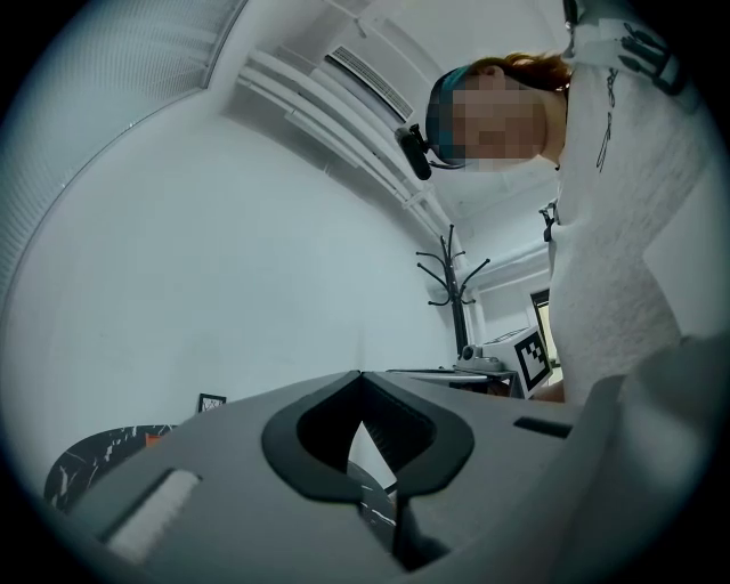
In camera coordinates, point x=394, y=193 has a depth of 1720 mm.
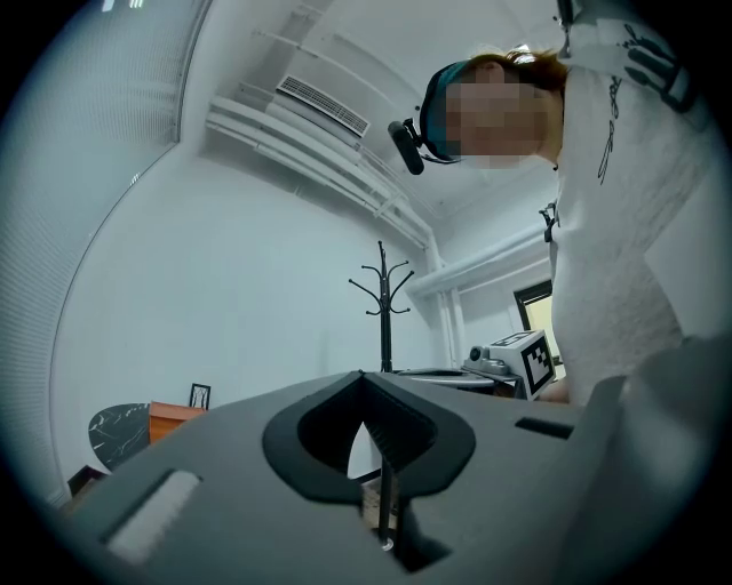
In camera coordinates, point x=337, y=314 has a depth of 1488 mm.
